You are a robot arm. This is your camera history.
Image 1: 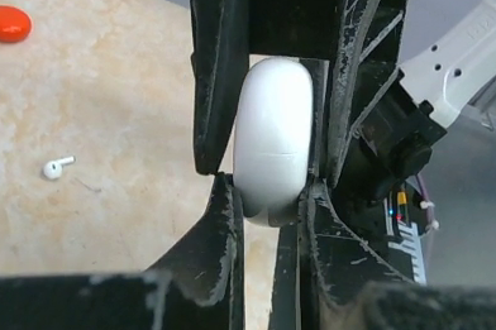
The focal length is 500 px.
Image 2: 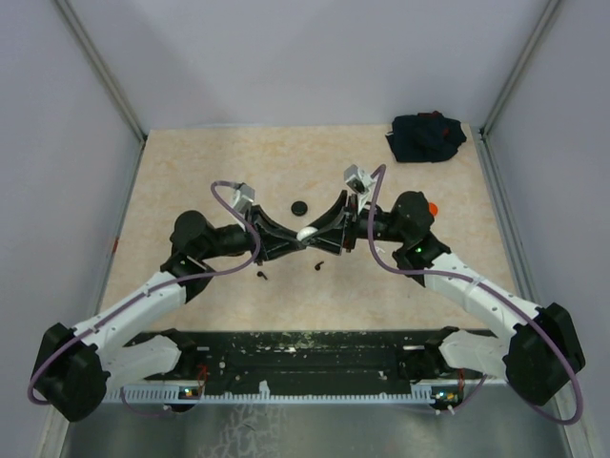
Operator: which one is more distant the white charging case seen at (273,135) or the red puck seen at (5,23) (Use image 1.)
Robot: red puck
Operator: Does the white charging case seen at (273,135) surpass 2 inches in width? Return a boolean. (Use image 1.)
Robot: False
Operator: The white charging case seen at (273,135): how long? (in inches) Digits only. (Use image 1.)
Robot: 1.8
